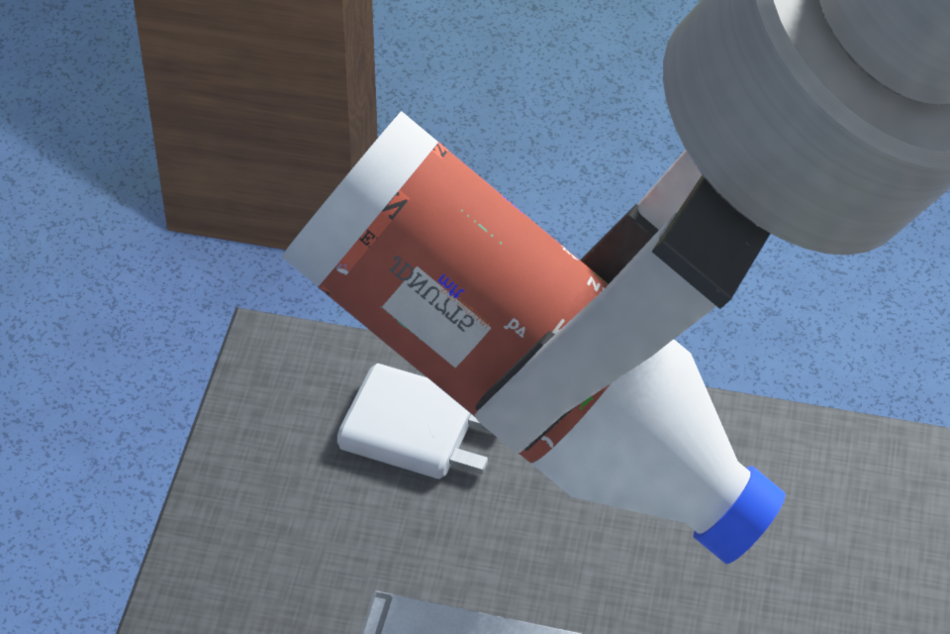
(1) how far away is the charger at (409,424) from the camera in this shot
Solution: 94 cm
(2) What's the 3D distance the bottle at (493,306) to the charger at (409,424)?
Solution: 25 cm
(3) Which is closest to the camera between the spot at pixel (929,364) and the bottle at (493,306)?
Solution: The bottle at (493,306)
(4) Roughly how far is the spot at pixel (336,316) from the spot at pixel (929,364) in the actual scene?
Solution: 56 cm
(5) Distance from camera: which is greater, the spot at pixel (302,283) or the spot at pixel (678,180)?
Solution: The spot at pixel (302,283)
(6) Work out how far the spot at pixel (678,180) is from the spot at pixel (33,264).
Solution: 154 cm
(7) depth of the spot at pixel (651,225)
Solution: 72 cm
